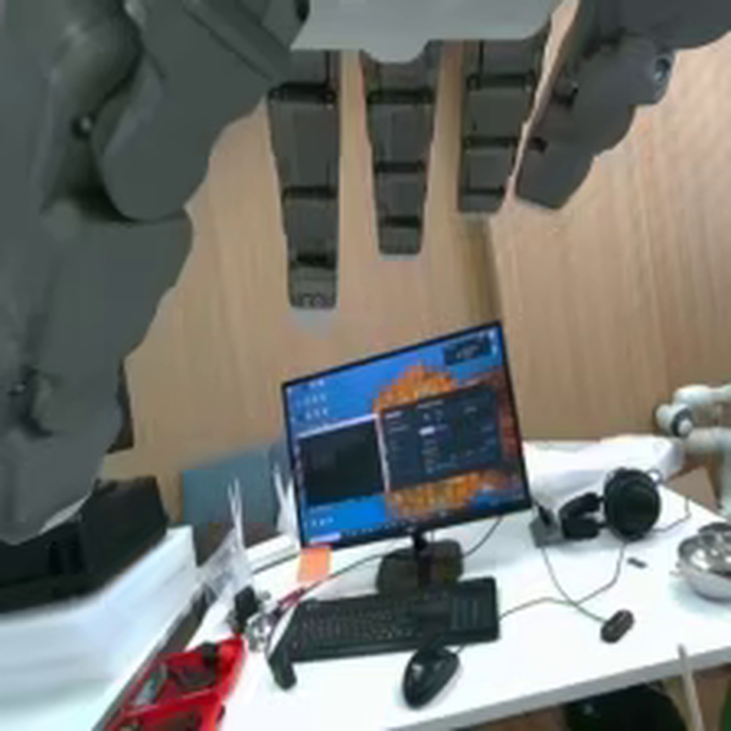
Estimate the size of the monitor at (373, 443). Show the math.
Real span ~ 54.7 cm
Endpoints: (293, 457), (518, 418)
Span in the image = sqrt((518 - 293)**2 + (457 - 418)**2) = 228 px
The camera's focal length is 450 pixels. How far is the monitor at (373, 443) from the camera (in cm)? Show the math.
Depth = focal length * real span / span in the image = 450 * 54.7 / 228 = 108.0 cm
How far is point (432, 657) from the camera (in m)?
0.73
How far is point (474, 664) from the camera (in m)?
0.75
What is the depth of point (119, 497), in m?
1.12
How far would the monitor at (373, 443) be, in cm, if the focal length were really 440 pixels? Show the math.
Depth = focal length * real span / span in the image = 440 * 54.7 / 228 = 105.6 cm
